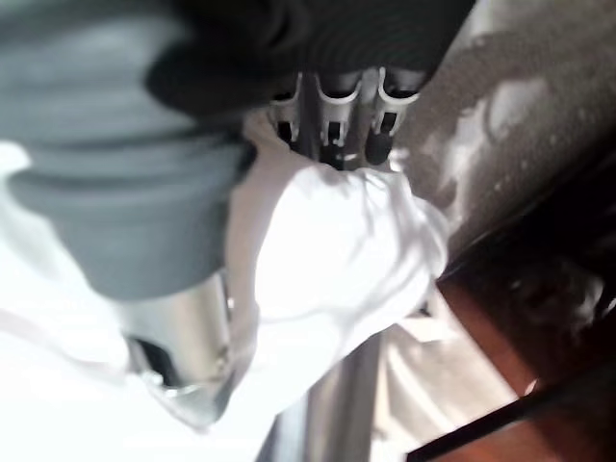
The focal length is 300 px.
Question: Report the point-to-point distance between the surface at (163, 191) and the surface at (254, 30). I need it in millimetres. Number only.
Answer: 32

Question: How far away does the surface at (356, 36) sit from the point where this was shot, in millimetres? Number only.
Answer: 61

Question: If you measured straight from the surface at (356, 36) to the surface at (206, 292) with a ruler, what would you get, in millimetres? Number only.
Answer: 63

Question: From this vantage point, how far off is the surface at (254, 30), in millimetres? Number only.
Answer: 52

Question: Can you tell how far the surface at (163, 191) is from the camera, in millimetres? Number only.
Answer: 55

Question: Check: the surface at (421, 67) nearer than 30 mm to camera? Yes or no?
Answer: no

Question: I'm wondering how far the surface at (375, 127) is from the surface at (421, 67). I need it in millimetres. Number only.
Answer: 64

